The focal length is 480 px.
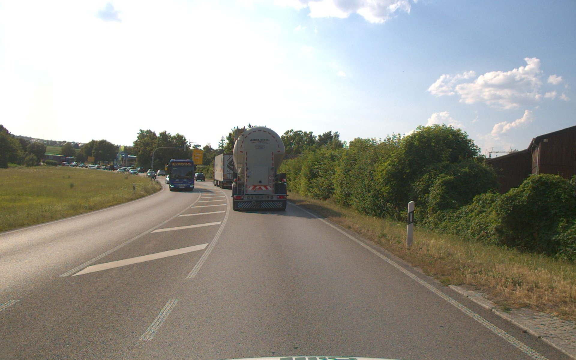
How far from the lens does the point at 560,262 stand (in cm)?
900

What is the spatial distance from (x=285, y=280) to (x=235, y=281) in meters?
0.75

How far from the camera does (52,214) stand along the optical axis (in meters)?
18.1

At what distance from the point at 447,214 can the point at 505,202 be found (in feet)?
12.4

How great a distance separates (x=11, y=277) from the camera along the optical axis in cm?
741

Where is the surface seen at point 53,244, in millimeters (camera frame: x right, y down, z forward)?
(-5447, 1472, 11050)

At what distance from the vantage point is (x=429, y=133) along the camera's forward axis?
17.5 m

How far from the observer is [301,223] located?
54.3ft

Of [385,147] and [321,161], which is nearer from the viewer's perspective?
[385,147]

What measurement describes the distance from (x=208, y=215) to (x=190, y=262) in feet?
35.1

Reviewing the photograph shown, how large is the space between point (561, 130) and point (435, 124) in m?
21.9

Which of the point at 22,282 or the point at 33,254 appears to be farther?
the point at 33,254

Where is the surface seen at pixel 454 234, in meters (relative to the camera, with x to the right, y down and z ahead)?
(4.65, 1.57, 13.90)

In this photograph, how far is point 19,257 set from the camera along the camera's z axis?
9249 millimetres

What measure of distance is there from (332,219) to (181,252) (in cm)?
867

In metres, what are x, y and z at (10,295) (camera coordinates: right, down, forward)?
(-3.63, 1.46, 6.24)

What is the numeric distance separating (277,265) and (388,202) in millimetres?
11282

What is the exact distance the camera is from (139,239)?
1200cm

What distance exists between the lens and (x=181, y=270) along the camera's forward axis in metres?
8.01

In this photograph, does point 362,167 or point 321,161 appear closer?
point 362,167

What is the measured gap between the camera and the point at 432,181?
53.7 feet

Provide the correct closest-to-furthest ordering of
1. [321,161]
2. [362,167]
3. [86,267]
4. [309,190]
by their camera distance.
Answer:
[86,267]
[362,167]
[321,161]
[309,190]

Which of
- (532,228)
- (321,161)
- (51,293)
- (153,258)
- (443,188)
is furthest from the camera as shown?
(321,161)
